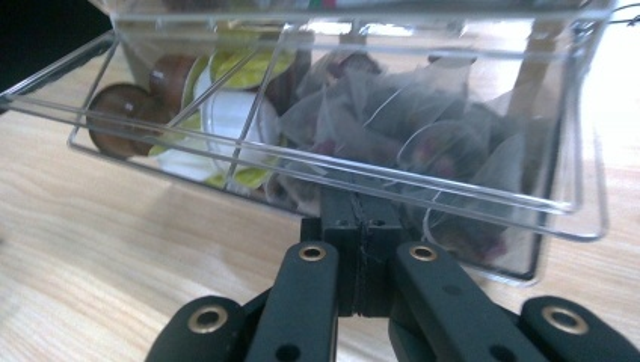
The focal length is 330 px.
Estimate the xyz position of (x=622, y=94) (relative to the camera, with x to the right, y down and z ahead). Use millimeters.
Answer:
(245, -70, 264)

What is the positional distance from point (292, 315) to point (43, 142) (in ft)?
1.494

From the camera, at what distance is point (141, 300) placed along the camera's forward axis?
209 millimetres

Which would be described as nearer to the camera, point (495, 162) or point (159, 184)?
point (495, 162)

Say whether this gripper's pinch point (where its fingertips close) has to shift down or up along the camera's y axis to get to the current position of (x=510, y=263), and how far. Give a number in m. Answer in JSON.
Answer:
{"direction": "down", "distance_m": 0.021}

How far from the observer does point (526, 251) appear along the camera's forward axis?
10.7cm

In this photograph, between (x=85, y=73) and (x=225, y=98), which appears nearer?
(x=225, y=98)

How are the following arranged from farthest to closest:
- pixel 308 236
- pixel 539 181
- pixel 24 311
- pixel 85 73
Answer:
pixel 85 73, pixel 24 311, pixel 539 181, pixel 308 236

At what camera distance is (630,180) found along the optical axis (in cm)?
21.1

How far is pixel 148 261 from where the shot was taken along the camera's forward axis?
0.230 m

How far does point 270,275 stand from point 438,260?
15.5cm

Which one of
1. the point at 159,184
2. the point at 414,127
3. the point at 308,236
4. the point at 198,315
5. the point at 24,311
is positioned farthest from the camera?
the point at 159,184

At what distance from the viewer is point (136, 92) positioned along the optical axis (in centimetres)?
22.1

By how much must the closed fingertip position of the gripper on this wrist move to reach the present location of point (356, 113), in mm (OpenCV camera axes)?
(12, -43, 67)

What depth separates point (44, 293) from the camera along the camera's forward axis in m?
0.226

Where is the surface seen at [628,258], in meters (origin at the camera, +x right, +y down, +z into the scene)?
(0.168, 0.043, 0.178)

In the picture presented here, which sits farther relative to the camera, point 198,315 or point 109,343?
point 109,343

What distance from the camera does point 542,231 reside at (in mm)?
106

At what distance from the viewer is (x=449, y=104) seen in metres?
0.167

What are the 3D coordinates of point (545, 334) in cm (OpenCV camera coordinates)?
(3.6, 2.4, 5.2)

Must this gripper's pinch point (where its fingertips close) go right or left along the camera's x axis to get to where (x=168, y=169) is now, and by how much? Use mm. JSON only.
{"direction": "left", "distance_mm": 92}

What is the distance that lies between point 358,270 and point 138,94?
0.687 ft

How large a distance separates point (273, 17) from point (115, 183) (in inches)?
9.09

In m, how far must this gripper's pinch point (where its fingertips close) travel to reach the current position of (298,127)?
0.081

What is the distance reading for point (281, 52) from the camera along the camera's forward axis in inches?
7.78

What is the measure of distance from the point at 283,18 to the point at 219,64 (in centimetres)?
7.1

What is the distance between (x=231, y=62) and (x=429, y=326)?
19.6 cm
